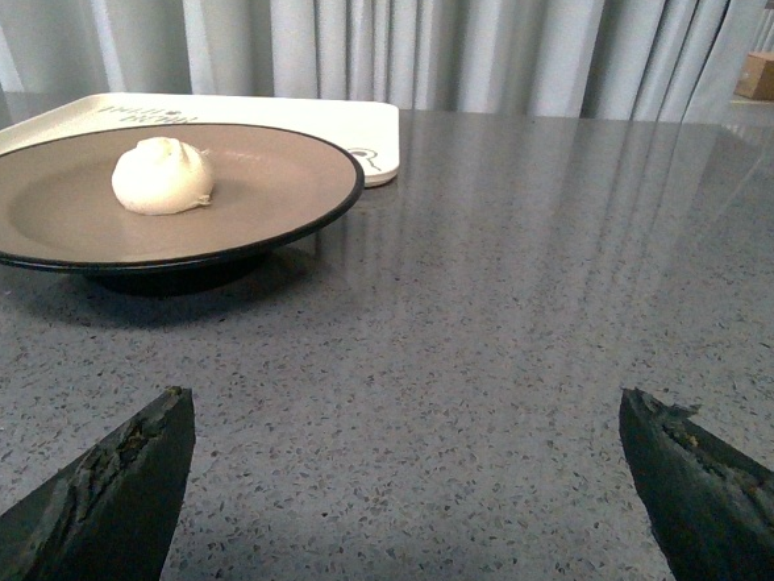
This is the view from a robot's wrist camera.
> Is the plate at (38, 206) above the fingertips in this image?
yes
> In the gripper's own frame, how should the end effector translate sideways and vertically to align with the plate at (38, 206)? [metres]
left 0.183, down 0.037
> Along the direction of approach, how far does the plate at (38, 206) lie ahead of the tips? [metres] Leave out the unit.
0.195
